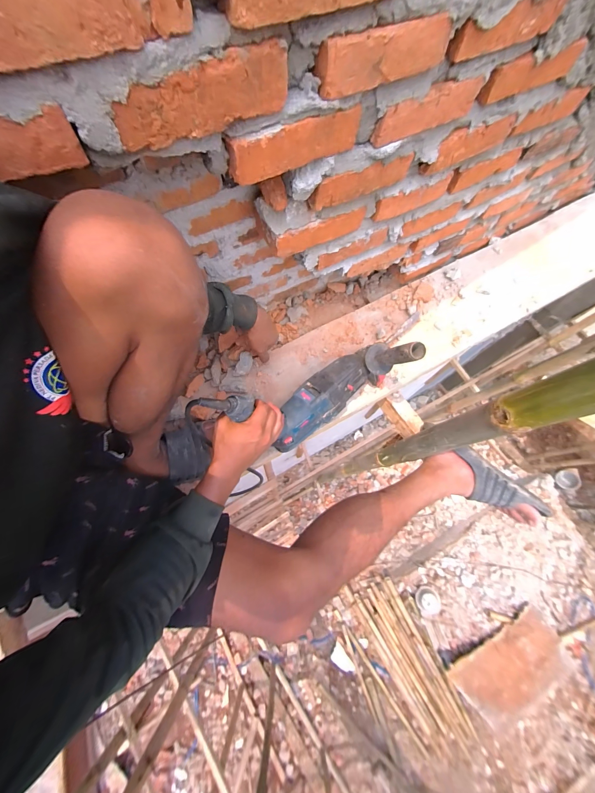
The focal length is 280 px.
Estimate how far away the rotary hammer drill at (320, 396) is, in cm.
52.6
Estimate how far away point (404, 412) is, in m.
0.71
